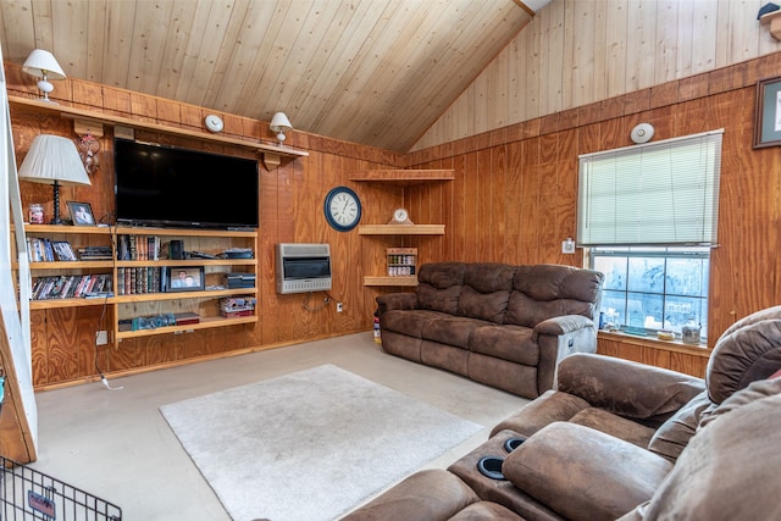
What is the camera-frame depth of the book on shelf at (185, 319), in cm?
353.6
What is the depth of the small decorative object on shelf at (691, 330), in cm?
301.0
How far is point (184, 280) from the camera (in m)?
3.57
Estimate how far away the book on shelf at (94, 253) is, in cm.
310.7
